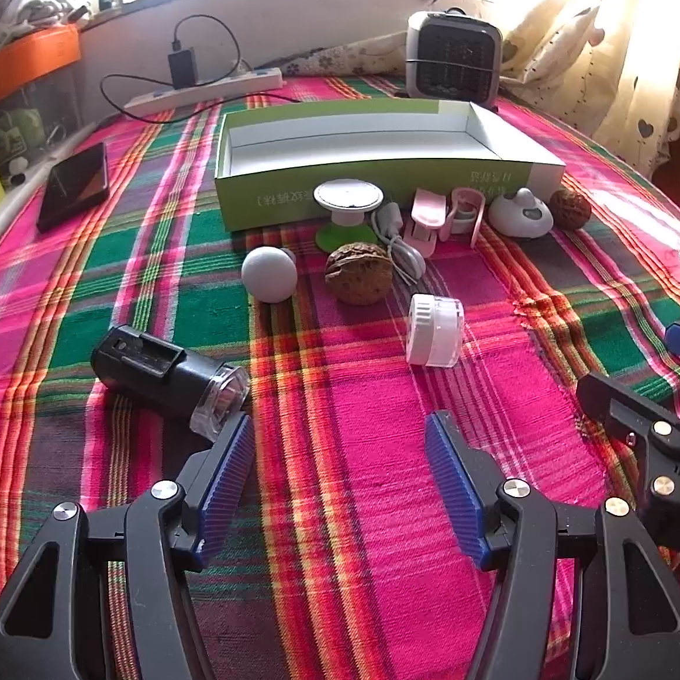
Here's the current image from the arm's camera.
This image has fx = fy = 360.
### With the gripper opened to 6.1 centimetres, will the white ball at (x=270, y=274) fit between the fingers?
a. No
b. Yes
b

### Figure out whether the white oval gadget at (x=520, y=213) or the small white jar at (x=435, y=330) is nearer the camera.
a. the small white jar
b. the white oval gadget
a

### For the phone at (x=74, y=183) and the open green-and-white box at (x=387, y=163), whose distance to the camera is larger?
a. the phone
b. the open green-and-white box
a

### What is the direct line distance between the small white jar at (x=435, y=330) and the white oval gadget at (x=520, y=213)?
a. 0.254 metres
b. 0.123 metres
b

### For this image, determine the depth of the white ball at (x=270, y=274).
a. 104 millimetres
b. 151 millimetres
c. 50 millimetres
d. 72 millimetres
b

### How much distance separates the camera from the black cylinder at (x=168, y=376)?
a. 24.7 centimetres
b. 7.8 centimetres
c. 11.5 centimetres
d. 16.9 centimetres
c

